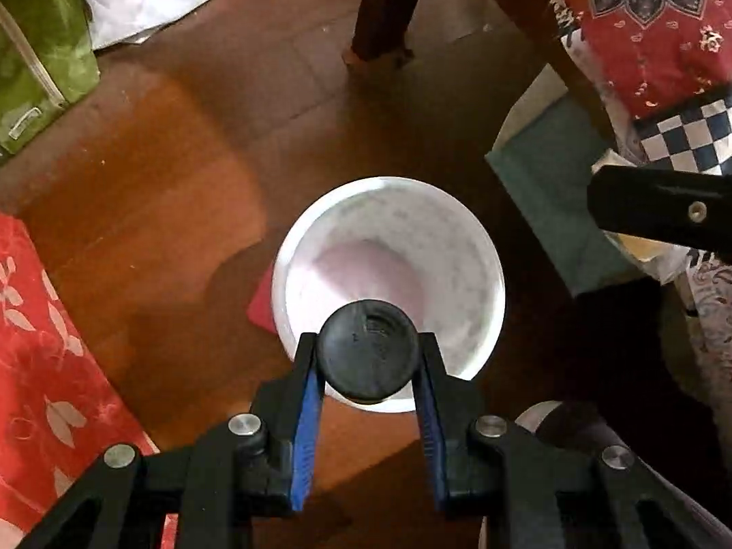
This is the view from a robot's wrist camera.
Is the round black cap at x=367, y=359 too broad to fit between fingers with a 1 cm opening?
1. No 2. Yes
2.
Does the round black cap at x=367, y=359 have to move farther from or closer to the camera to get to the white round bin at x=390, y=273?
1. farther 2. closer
1.
